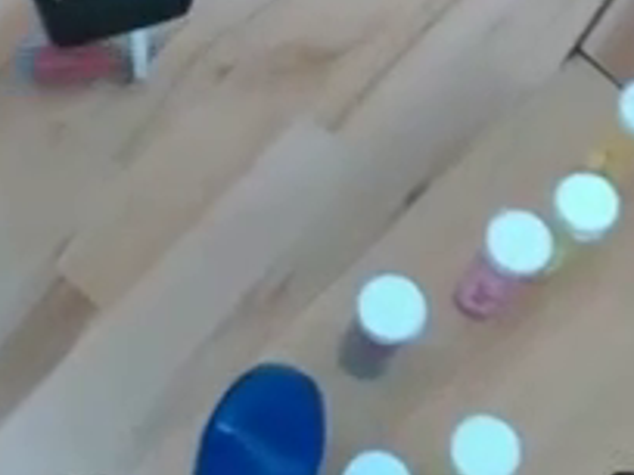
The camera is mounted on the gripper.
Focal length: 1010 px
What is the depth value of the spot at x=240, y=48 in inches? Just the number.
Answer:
21.6
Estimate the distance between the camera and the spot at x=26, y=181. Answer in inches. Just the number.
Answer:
19.7
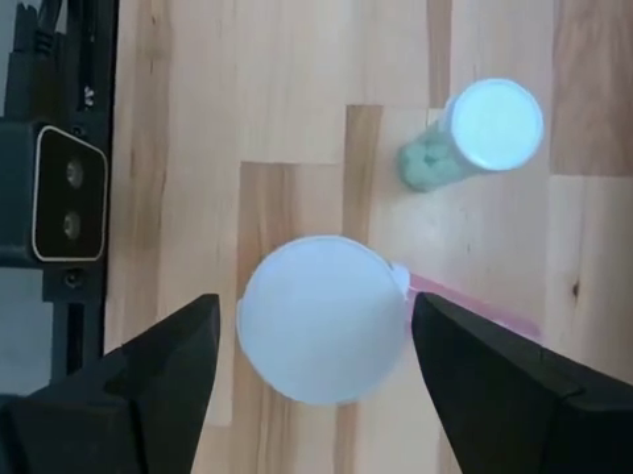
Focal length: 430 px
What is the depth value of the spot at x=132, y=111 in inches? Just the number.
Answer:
6.9
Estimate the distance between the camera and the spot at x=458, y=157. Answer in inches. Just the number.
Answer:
5.0
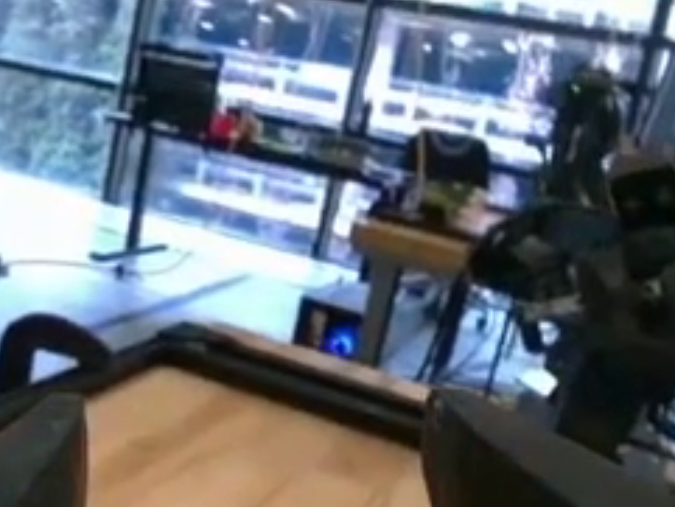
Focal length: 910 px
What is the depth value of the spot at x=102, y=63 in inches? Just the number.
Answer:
188.4
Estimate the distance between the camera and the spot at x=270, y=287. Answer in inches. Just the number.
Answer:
169.4
